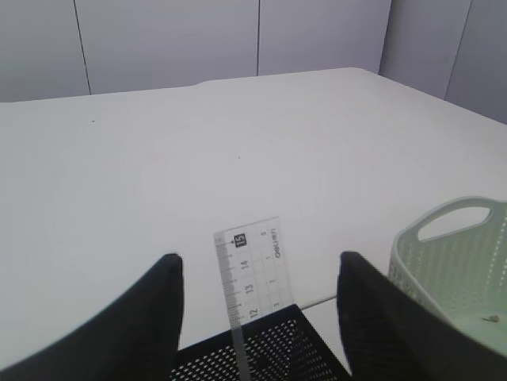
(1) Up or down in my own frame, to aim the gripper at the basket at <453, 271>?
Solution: Down.
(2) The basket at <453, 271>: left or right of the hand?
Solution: Right.
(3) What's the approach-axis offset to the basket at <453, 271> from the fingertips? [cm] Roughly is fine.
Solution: 14cm.
